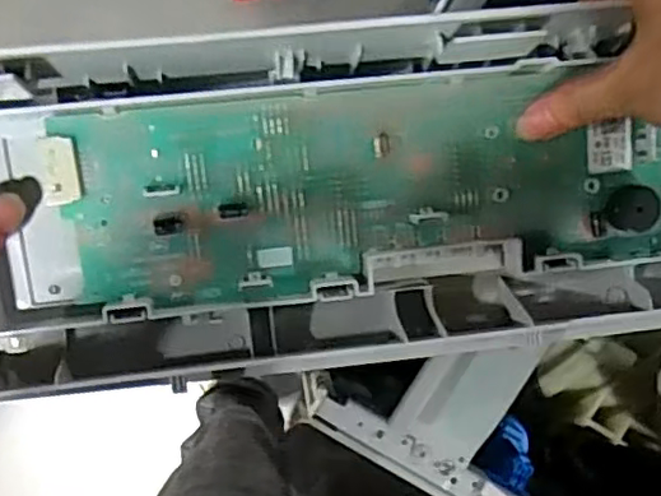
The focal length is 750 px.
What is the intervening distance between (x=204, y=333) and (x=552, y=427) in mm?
331

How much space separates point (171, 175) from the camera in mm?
328

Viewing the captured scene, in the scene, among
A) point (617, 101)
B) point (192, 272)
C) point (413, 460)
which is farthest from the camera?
point (413, 460)

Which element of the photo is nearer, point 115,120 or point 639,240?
point 115,120

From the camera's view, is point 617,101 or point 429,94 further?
point 429,94

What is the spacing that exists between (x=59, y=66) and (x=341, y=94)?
0.384 feet

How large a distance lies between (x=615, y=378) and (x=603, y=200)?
0.24 m

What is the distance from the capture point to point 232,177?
1.088ft

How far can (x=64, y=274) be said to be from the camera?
33.5cm

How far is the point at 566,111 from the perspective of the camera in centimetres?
32.9

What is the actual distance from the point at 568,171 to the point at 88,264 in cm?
22.1

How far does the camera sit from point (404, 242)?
347mm

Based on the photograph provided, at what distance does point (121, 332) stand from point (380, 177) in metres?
0.14

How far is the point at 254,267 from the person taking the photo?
0.34 metres

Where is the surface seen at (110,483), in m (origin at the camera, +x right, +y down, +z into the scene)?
(-0.374, 0.400, 1.240)

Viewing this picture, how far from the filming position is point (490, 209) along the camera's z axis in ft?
1.15

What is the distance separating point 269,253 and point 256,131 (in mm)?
53

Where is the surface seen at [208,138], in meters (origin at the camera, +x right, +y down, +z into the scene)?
(-0.052, -0.046, 0.327)

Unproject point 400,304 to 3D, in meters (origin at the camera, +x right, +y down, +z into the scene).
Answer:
(0.035, 0.028, 0.370)

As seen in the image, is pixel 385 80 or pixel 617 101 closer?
pixel 617 101

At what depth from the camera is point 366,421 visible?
15.67 inches

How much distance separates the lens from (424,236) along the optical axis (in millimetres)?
347

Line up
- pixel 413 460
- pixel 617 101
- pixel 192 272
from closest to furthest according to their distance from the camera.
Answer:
pixel 617 101 → pixel 192 272 → pixel 413 460
